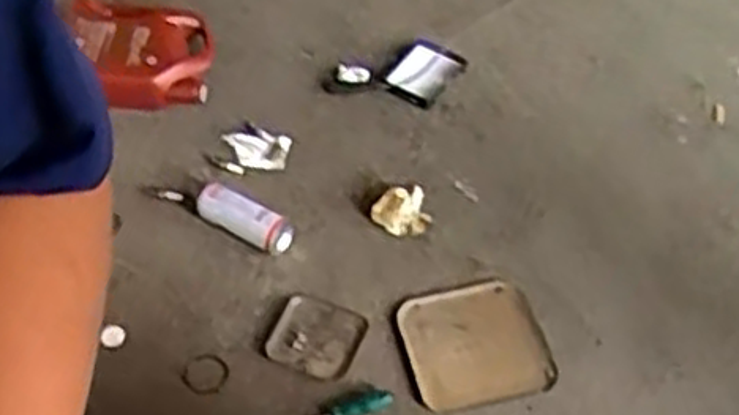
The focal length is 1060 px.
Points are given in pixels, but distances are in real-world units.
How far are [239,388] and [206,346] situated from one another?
9.3 centimetres

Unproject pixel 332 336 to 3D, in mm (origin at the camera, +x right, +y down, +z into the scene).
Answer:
(-58, 203, 1650)

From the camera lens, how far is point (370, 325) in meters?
1.662

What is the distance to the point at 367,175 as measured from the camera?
184.1cm

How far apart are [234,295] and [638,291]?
0.644 metres

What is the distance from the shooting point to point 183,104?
1926 millimetres

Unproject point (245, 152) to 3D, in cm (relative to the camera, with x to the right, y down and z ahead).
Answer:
(-22.2, -9.8, 188.7)

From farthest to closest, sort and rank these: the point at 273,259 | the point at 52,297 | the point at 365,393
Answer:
1. the point at 273,259
2. the point at 365,393
3. the point at 52,297

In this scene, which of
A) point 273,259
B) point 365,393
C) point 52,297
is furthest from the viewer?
point 273,259

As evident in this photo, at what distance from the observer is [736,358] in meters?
1.654

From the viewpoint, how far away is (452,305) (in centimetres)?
167.9

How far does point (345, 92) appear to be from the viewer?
1.968 metres

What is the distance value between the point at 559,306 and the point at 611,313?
8.1 centimetres

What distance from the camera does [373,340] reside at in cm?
165.9

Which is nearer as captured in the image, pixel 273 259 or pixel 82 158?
pixel 82 158

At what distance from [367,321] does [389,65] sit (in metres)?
0.547

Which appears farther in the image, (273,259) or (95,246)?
(273,259)

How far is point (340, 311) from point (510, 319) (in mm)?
267

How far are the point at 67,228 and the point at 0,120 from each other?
0.150ft

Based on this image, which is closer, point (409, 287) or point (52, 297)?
point (52, 297)

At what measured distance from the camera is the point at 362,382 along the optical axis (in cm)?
159.7

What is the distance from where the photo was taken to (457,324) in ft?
5.440

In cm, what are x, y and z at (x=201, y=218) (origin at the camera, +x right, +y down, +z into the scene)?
(-28.8, 1.9, 179.7)
